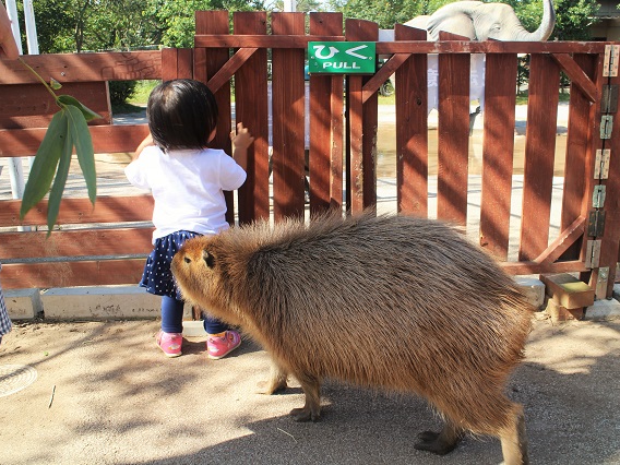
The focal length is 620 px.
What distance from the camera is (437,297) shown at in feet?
8.61

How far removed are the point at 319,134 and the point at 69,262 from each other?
1.86 meters

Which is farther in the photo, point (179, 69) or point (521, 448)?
point (179, 69)

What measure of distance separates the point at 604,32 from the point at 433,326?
29736 mm

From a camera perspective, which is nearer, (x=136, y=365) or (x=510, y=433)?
(x=510, y=433)

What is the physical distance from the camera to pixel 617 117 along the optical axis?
3939 millimetres

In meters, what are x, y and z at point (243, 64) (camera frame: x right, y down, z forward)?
(-0.40, -1.02, 3.77)

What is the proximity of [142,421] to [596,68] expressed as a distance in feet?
11.3

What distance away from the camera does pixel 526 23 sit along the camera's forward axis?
24352mm

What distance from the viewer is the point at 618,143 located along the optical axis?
13.0ft

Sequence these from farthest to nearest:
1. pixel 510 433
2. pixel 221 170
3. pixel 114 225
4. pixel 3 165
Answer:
pixel 3 165
pixel 114 225
pixel 221 170
pixel 510 433

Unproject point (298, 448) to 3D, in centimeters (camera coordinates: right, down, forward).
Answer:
(-5, 101, 289)

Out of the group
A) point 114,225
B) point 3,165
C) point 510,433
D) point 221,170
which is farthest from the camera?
point 3,165

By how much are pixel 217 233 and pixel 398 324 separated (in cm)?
139

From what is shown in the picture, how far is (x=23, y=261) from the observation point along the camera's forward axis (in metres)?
5.25

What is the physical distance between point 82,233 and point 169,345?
98 centimetres

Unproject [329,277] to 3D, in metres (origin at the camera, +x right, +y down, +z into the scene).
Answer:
(0.09, 0.20, 2.76)

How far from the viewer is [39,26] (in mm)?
21565

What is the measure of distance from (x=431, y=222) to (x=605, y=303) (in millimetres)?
1964

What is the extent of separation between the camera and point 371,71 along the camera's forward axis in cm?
375

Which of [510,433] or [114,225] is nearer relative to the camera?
[510,433]

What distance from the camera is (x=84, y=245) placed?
410 cm

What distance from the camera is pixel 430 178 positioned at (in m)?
8.39
